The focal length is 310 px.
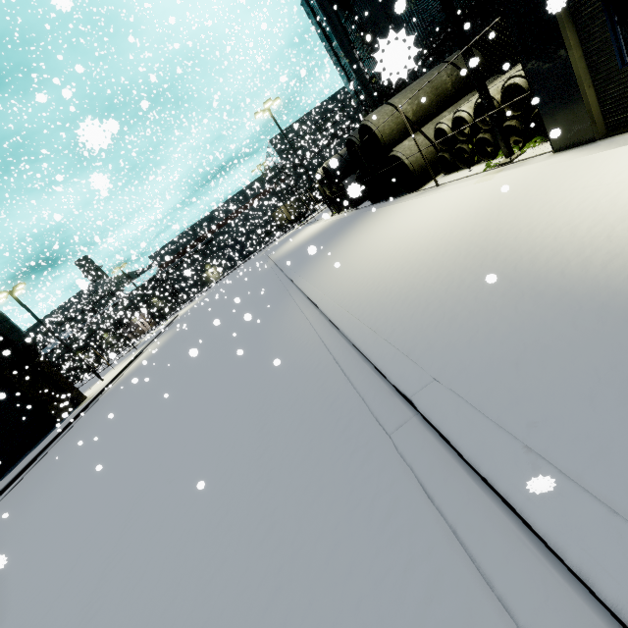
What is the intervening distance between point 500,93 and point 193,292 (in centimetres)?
6230

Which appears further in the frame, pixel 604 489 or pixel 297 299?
pixel 297 299

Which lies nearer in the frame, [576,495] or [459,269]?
[576,495]

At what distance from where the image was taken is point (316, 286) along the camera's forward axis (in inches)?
379

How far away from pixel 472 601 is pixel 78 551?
651 cm

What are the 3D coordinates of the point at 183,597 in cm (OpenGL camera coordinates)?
(-134, -292, -324)

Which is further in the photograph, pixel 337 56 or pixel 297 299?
pixel 337 56

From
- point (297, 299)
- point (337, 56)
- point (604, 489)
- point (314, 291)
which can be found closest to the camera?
point (604, 489)

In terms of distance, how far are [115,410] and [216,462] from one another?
11.9m

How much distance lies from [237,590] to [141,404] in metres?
10.7

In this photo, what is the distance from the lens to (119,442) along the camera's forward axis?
9539 millimetres

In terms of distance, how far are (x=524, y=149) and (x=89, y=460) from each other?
1557cm

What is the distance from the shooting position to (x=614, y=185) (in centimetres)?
424

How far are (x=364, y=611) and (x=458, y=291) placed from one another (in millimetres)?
3664

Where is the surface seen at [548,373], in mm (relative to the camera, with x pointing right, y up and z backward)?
(1903, -483, -2553)

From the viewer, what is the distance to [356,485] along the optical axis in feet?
10.2

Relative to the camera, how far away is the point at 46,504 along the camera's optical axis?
28.6ft

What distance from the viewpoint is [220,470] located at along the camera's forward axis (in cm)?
481

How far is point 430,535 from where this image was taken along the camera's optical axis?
2348mm

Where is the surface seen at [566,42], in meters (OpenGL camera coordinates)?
(4.59, 4.93, -5.70)

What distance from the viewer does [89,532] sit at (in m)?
5.76

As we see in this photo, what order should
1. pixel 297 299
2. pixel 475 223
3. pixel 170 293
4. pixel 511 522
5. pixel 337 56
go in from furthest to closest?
pixel 170 293 > pixel 337 56 > pixel 297 299 > pixel 475 223 > pixel 511 522

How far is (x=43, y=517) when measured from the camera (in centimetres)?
797
